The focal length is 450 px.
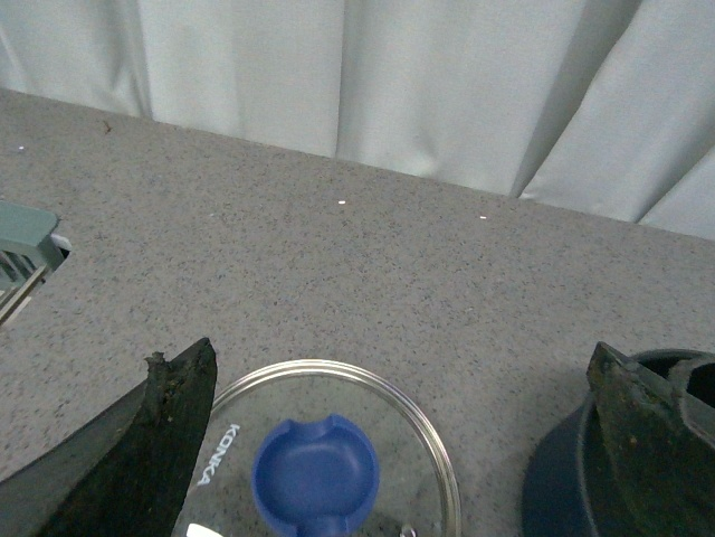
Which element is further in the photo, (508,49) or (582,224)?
(582,224)

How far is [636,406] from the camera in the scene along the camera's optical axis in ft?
0.28

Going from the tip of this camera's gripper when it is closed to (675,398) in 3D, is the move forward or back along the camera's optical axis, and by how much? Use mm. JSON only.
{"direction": "back", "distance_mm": 23}

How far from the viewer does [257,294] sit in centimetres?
34.2

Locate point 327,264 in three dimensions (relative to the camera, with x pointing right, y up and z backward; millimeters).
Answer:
(-24, 9, -369)

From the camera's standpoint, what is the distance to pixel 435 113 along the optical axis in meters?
0.41

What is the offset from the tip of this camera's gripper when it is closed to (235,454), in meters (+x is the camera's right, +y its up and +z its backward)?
(-0.082, -0.087, -0.159)

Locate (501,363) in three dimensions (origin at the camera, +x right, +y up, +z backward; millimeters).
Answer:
(105, -64, -325)

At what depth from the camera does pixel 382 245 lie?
391 mm

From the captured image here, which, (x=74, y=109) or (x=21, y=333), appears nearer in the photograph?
(x=21, y=333)

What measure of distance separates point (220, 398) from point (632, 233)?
0.41 m

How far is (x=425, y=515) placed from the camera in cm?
25.1

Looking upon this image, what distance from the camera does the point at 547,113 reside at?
388mm

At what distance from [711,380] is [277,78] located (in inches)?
15.63

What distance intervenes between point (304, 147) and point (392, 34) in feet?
0.46

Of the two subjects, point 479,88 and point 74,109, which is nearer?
point 479,88

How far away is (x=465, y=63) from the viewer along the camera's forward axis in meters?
0.37

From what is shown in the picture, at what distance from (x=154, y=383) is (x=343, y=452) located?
15.8 centimetres

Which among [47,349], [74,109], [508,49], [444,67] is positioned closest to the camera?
[47,349]

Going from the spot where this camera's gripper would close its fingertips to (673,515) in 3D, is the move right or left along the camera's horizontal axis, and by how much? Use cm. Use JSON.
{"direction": "right", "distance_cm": 4.4}

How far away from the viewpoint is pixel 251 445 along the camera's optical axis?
0.27 meters

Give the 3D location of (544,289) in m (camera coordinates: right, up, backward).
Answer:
(0.160, -0.012, -0.379)

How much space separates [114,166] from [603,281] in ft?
1.52

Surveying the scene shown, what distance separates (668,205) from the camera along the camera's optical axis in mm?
428

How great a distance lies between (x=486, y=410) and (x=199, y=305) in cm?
21.7

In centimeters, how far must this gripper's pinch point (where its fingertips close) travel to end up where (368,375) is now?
20.6

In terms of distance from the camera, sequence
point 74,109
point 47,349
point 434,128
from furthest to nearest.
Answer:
point 74,109 > point 434,128 > point 47,349
